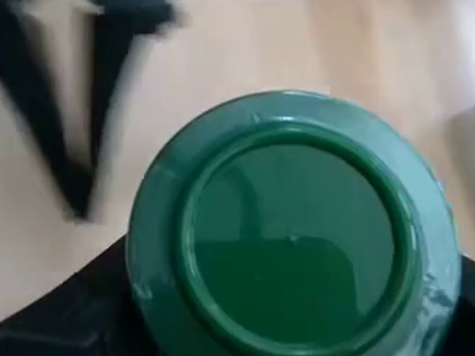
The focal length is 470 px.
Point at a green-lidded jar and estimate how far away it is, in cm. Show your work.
Location: (292, 249)
Edges: (127, 256), (459, 256)
Apparent size = 459 − 127 = 332 px
True size ≈ 4.7 cm
Depth = focal length × true size ÷ apparent size = 470 × 4.7 ÷ 332 = 6.7 cm
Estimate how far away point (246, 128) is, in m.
0.069
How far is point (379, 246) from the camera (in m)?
0.064
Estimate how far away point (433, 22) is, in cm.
36.7
